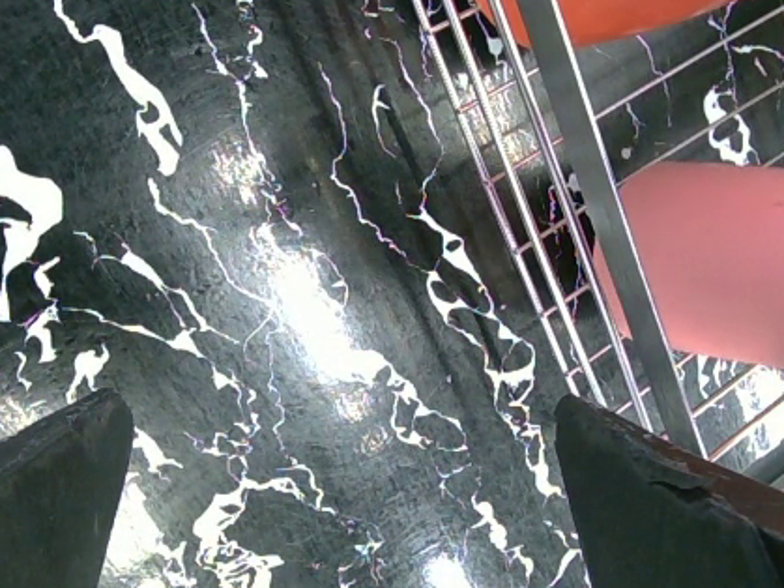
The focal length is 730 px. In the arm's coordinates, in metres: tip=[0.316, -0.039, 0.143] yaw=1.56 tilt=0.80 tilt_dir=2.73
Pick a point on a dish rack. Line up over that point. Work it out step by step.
Dish rack: pixel (725, 411)
Going straight down, the gripper lands at: (213, 319)
Error right in the picture ≈ 0.272 m
Error up in the picture ≈ -0.061 m
Picture right, in the arm's axes = (cos(yaw), sin(yaw)) = (cos(1.56), sin(1.56)) = (0.011, 1.000)
Picture up, in the arm's axes = (-sin(yaw), cos(yaw)) = (-1.000, 0.011)
Move = error right * picture right + error up * picture up = 0.272 * (0.011, 1.000) + (-0.061) * (-1.000, 0.011) = (0.064, 0.271) m
Goal = tip + move = (0.316, -0.039) + (0.064, 0.271) = (0.380, 0.232) m
Length of the move = sqrt(0.064^2 + 0.271^2) = 0.278 m
Lined up before the move (within 0.02 m)? 0.278 >= 0.02, so no
